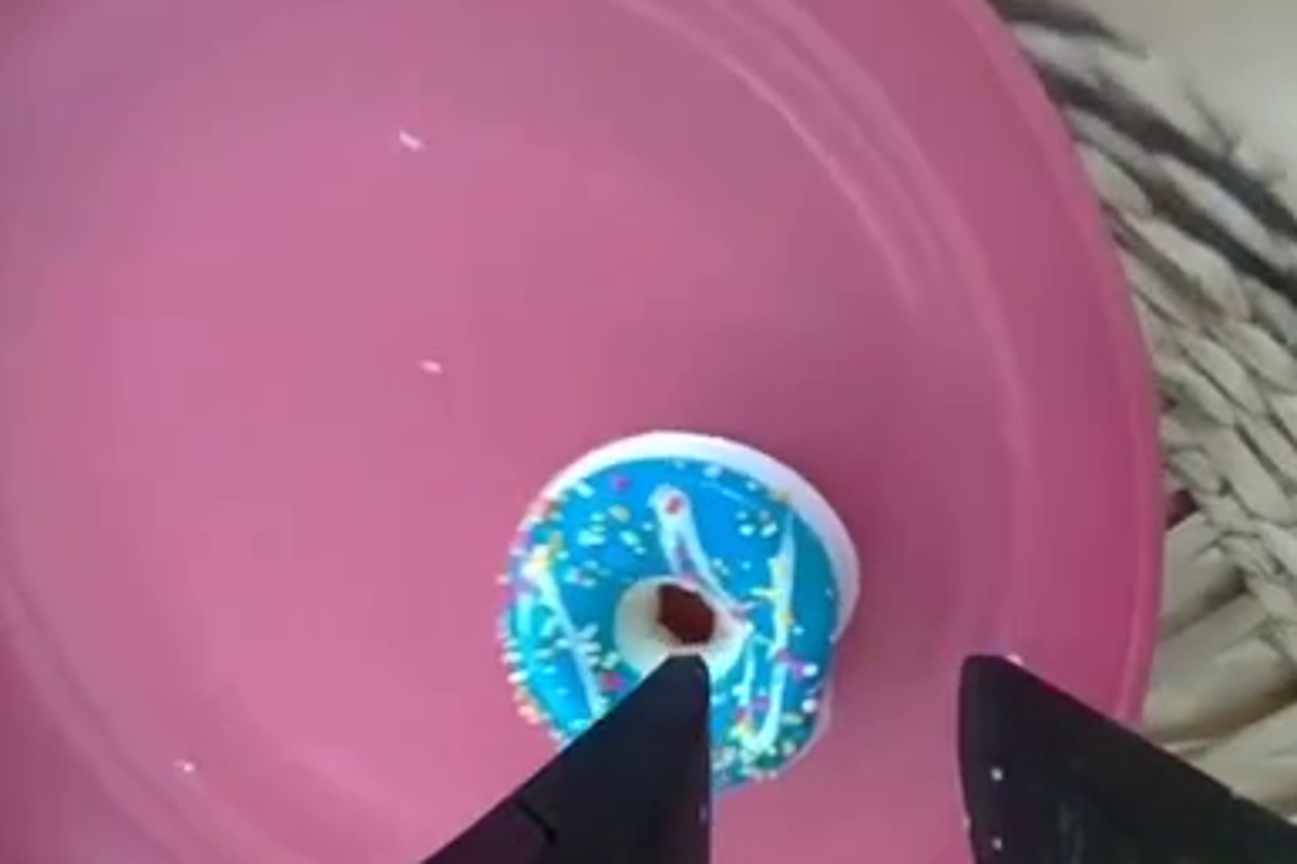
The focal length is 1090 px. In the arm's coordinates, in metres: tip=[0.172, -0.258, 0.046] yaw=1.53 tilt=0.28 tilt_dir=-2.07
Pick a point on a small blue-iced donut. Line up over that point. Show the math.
Small blue-iced donut: at (670, 606)
Spot straight below the gripper: (872, 622)
Gap right in the picture: about -0.027 m
Gap up in the picture: about 0.001 m
Picture right, in the arm's axes = (cos(yaw), sin(yaw)) = (cos(1.53), sin(1.53)) = (0.041, 0.999)
Picture up, in the arm's axes = (-sin(yaw), cos(yaw)) = (-0.999, 0.041)
Move = gap right * picture right + gap up * picture up = -0.027 * (0.041, 0.999) + 0.001 * (-0.999, 0.041) = (-0.002, -0.027) m
Goal = tip + move = (0.172, -0.258) + (-0.002, -0.027) = (0.170, -0.285) m
Distance to move = sqrt((-0.002)^2 + (-0.027)^2) = 0.027 m
Lined up already (within 0.02 m)? 0.027 >= 0.02, so no
